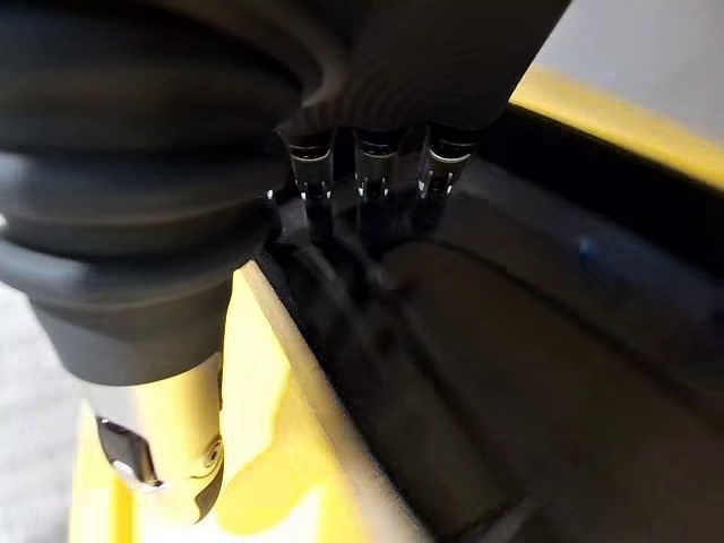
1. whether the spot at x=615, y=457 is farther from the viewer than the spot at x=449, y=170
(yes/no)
Yes.
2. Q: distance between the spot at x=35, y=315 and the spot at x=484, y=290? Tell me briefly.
Somewhere around 0.197 m.
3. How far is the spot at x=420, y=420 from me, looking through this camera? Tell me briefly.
Around 0.164 m.
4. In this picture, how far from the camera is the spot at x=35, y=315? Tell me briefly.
Roughly 0.061 m from the viewpoint.
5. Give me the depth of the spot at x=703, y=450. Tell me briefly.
Somewhere near 0.154 m.
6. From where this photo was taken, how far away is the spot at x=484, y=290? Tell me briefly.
Close to 0.206 m.
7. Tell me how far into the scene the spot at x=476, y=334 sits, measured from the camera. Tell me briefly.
0.192 m, roughly.
